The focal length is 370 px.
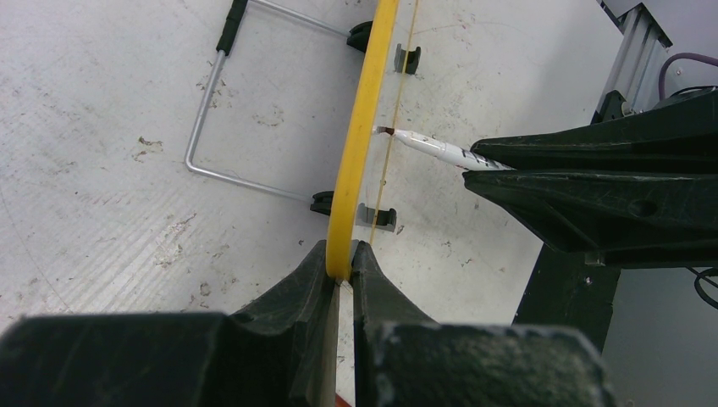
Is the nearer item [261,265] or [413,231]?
[261,265]

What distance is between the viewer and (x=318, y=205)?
0.288 meters

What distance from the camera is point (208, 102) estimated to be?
0.889 ft

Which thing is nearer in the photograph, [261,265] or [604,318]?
[261,265]

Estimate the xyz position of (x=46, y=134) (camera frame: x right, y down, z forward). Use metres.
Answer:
(-0.194, -0.046, 0.226)

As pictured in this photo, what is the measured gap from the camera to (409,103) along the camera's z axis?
0.354 m

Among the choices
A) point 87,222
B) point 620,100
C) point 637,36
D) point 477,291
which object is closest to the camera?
point 87,222

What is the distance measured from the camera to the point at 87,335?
3.3cm

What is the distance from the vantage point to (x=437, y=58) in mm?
379

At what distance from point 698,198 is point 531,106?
315mm

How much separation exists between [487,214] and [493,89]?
146 millimetres

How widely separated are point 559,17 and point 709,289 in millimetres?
456

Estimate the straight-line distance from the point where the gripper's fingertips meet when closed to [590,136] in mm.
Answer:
134

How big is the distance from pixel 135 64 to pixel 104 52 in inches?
0.75

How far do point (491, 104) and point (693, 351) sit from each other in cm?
44.3

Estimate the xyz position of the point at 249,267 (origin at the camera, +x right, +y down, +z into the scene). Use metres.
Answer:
(-0.078, 0.043, 0.265)

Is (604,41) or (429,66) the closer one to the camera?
(429,66)

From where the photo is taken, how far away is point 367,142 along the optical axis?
0.089 m

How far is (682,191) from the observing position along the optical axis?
5.98 inches

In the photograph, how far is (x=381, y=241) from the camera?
31.6 cm

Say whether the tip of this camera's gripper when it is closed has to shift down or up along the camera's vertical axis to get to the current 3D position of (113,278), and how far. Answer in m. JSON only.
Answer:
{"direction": "down", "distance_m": 0.027}

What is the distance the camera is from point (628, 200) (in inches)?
6.39

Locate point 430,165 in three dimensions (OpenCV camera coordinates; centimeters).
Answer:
(7.1, -4.1, 35.3)

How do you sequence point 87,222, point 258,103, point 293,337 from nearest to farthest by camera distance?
1. point 293,337
2. point 87,222
3. point 258,103

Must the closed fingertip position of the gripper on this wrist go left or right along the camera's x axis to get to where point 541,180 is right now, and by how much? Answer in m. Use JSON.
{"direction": "right", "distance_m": 0.096}

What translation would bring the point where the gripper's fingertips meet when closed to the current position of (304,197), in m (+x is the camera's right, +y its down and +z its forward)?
(-0.036, -0.025, 0.140)

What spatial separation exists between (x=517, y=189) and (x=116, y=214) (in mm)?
243
